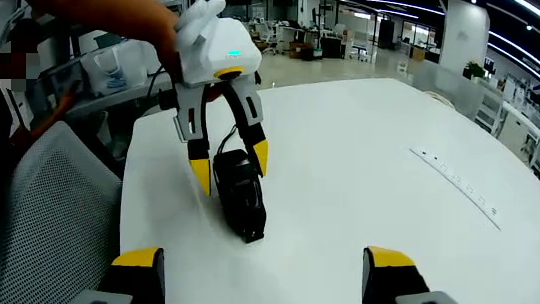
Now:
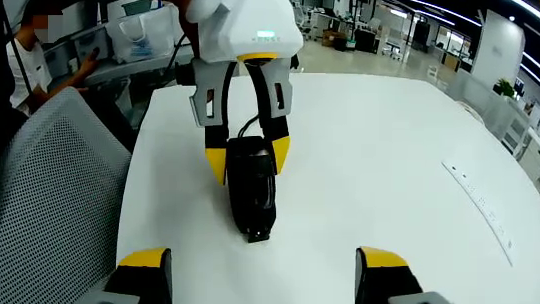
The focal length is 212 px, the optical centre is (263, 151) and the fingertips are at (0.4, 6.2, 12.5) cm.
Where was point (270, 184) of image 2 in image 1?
[256, 188]
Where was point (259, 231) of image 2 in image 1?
[254, 230]
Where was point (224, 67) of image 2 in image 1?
[201, 88]
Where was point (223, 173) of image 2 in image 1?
[210, 183]
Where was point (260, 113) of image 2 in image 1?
[237, 123]
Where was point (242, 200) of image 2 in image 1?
[233, 204]
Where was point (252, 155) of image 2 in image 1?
[236, 165]
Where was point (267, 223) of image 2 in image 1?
[259, 222]
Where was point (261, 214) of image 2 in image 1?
[253, 215]
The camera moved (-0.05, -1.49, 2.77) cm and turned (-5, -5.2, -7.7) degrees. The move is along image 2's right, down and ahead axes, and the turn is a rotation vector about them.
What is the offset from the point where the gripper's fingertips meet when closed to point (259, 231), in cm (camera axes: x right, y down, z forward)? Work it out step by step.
In image 1: (254, 230)
Lens distortion: small
With the camera's turn undone = (254, 230) rotated by (5, 5.2, 7.7) degrees = (264, 209)
Disparity in y = 209 - 231 = -22 px
Pixels from centre = 209 - 151 = 58 px
Depth = (focal length * move down - pixels from centre * move ahead) / disparity = (212 * (-1.49) - 58 * 2.77) / (-22) = (-315.88 - 160.66) / (-22) = -476.54 / (-22) = 21.7 cm
Right of the camera: about -0.4 cm
Down from the camera: about 8.5 cm
From the fingertips = (right, down, depth) - fingertips = (-0.4, 8.5, 21.7) - (0.4, 6.2, 12.5) = (-0.8, 2.3, 9.2) cm
Would closing now pinch that exact spot? no
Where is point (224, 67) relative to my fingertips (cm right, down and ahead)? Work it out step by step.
In image 1: (201, 88)
Lens distortion: small
With the camera's turn undone = (201, 88) rotated by (5, 5.2, 7.7) degrees = (230, 62)
Disparity in x = 230 - 224 = 6 px, too small to triangulate
Depth: about 17.5 cm
Right of the camera: about -3.4 cm
Down from the camera: about -7.5 cm
From the fingertips = (right, down, depth) - fingertips = (-3.4, -7.5, 17.5) - (0.4, 6.2, 12.5) = (-3.8, -13.7, 5.0) cm
Would closing now pinch that exact spot? no
